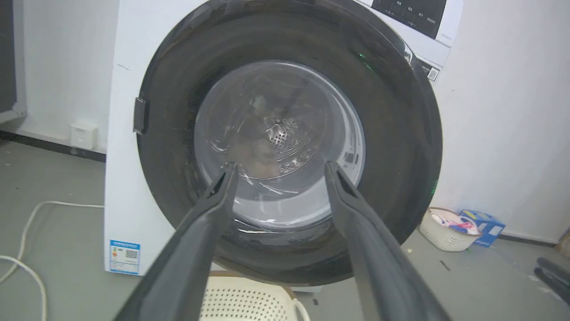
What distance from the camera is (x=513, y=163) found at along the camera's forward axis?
4.316 feet

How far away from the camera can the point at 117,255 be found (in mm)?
516

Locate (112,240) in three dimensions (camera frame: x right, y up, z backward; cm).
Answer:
(-40.1, -20.0, -49.7)

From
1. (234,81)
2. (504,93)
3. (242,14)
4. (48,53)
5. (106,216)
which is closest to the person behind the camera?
(242,14)

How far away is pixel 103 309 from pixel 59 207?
42.3cm

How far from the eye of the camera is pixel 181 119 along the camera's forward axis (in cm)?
40.1

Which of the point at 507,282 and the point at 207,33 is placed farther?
the point at 507,282

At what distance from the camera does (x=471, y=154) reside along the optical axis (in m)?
1.243

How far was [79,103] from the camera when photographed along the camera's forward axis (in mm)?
868

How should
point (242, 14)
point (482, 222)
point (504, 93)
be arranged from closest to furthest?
point (242, 14)
point (504, 93)
point (482, 222)

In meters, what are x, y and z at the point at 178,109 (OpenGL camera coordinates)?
(-0.189, 0.082, -0.389)

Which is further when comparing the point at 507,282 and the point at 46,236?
the point at 507,282

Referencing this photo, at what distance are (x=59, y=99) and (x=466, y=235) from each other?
6.877ft

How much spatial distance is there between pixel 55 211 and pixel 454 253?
1849mm

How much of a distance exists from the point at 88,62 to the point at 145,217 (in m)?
0.753

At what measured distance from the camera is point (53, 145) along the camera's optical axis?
913 millimetres

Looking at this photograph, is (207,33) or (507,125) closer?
(207,33)

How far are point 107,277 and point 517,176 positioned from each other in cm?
218.8

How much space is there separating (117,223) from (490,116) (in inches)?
66.72

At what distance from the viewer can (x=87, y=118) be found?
2.938 feet

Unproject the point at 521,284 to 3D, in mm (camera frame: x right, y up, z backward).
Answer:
(1332, -721, -1120)

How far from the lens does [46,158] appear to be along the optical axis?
865 mm

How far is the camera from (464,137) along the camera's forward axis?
1.188 meters
